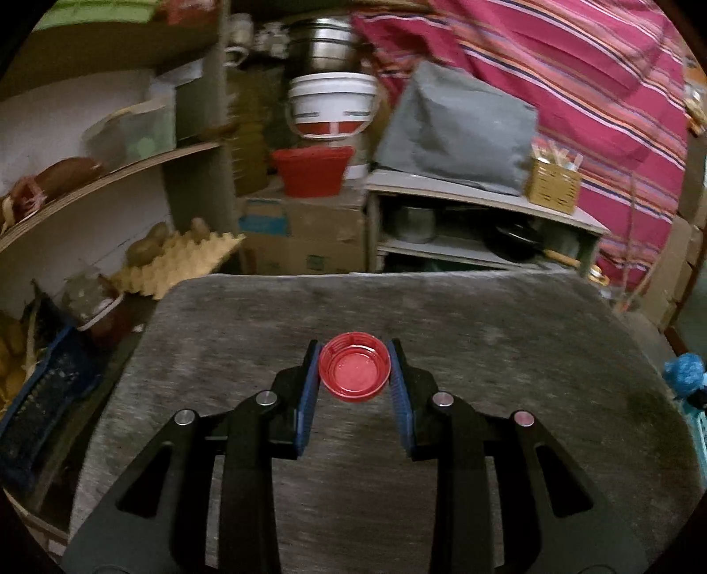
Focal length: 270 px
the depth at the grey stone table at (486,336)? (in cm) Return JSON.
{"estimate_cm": 29.5}
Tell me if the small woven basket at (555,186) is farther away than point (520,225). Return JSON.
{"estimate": false}
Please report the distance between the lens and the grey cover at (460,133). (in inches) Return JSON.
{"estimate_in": 25.3}
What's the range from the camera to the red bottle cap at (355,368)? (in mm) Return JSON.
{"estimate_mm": 108}
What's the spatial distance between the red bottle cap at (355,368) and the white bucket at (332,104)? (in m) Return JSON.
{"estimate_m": 0.845}
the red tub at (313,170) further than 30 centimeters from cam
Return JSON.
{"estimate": true}
